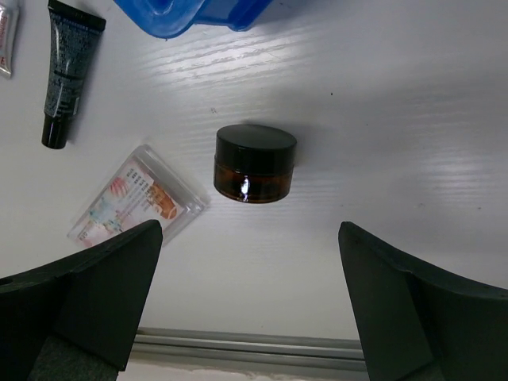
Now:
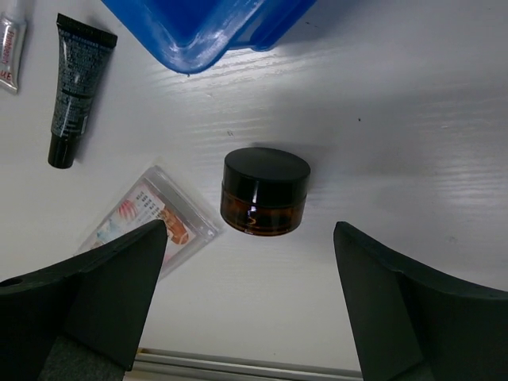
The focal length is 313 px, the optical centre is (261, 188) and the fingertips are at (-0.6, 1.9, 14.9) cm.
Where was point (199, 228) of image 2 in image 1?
[187, 203]
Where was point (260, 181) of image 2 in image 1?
[251, 150]
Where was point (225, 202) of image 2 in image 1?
[218, 173]
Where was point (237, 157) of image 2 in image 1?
[228, 131]
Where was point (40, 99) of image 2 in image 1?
[33, 83]
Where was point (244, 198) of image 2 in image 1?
[237, 168]
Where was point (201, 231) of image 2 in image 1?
[188, 205]
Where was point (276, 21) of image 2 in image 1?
[252, 1]
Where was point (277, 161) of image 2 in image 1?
[265, 134]
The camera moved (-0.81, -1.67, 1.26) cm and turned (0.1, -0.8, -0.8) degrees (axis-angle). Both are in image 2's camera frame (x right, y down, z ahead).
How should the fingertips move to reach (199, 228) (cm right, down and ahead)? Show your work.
Same point in image 1: (187, 203)
Lens distortion: small
Without the rotation = (187, 203) rotated by (-0.1, 0.8, 0.8) degrees = (191, 202)
Disparity in y = 202 - 228 = -26 px
Pixels from centre = 202 - 188 = 14 px
Depth = (focal length × move down - pixels from centre × move ahead) / disparity = (313 × (-1.67) - 14 × 1.26) / (-26) = (-522.71 - 17.64) / (-26) = -540.35 / (-26) = 20.8 cm
Right of the camera = (x - centre x) × depth / focal length = (199 - 261) × 20.8 / 313 = -4.1 cm
Down from the camera = (y - centre y) × depth / focal length = (228 - 188) × 20.8 / 313 = 2.7 cm
From the fingertips = (right, down, depth) - fingertips = (-4.1, 2.7, 20.8) - (-0.6, 1.9, 14.9) = (-3.5, 0.8, 5.9) cm
Is that point where the fingertips would close? no
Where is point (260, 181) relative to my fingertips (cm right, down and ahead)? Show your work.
Same point in image 1: (251, 150)
Lens distortion: small
Without the rotation = (251, 150) rotated by (-0.1, 0.8, 0.8) degrees = (256, 150)
Disparity in y = 150 - 181 = -31 px
Pixels from centre = 150 - 188 = -38 px
Depth = (focal length × move down - pixels from centre × move ahead) / disparity = (313 × (-1.67) - (-38) × 1.26) / (-31) = (-522.71 - (-47.88)) / (-31) = -474.83 / (-31) = 15.3 cm
Right of the camera = (x - centre x) × depth / focal length = (260 - 261) × 15.3 / 313 = 0.0 cm
Down from the camera = (y - centre y) × depth / focal length = (181 - 188) × 15.3 / 313 = -0.3 cm
From the fingertips = (right, down, depth) - fingertips = (0.0, -0.3, 15.3) - (-0.6, 1.9, 14.9) = (0.6, -2.2, 0.4) cm
Is that point where the fingertips would close? no
